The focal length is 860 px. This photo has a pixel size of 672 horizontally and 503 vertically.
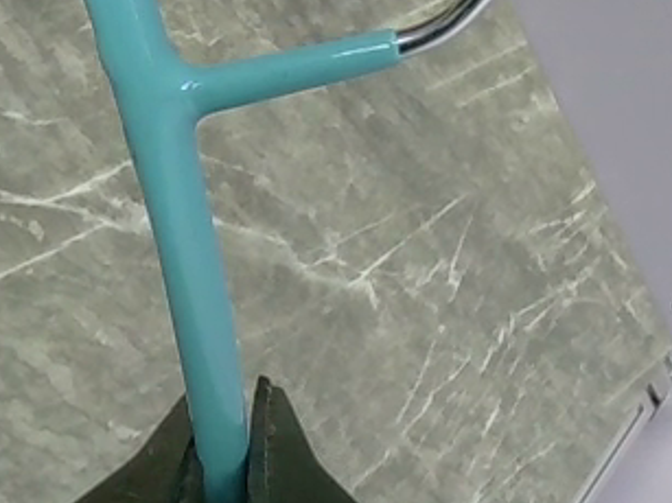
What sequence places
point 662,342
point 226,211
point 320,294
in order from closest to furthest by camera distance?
point 226,211, point 320,294, point 662,342

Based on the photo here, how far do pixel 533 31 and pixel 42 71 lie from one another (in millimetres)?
318

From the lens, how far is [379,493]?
1.663 feet

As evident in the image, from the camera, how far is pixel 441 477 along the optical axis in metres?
0.54

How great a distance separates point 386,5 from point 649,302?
321mm

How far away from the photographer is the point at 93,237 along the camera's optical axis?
0.39 meters

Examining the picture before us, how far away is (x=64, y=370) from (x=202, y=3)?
0.617 feet

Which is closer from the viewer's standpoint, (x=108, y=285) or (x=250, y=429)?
(x=250, y=429)

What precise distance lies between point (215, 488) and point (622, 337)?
58.7 cm

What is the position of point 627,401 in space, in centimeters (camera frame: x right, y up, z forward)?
(21.5, -11.2, 65.3)

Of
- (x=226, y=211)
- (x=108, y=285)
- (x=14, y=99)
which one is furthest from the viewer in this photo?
(x=226, y=211)

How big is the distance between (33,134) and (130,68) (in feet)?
0.99

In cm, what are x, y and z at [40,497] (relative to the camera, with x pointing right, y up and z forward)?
(-13.6, -11.3, 38.0)

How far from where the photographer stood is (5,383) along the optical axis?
36.8 cm

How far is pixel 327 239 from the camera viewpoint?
0.47m

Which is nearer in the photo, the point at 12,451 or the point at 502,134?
the point at 12,451

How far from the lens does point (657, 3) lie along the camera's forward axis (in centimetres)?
49.0

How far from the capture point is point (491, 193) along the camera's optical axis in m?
0.55

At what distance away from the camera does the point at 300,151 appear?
1.509 ft

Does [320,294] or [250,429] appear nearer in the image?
[250,429]

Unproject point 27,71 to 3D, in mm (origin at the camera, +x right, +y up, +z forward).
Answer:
(-134, 78, 368)

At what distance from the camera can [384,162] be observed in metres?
0.50
